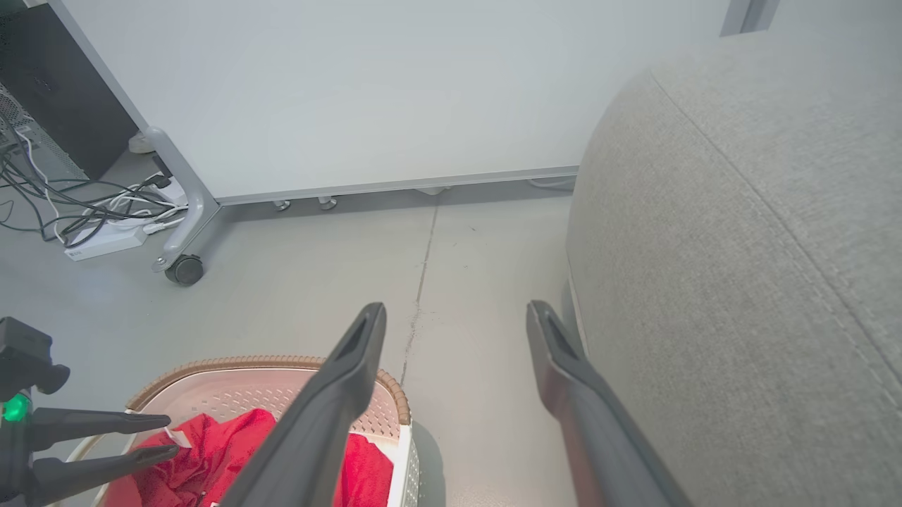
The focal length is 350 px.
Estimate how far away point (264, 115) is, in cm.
60.2
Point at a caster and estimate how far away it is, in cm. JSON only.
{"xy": [184, 270], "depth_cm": 67.1}
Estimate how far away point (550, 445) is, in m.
0.41
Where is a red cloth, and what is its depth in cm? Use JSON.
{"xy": [232, 443], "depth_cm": 35.7}
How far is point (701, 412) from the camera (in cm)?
15.6
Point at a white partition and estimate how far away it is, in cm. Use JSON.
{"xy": [423, 92], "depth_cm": 56.4}
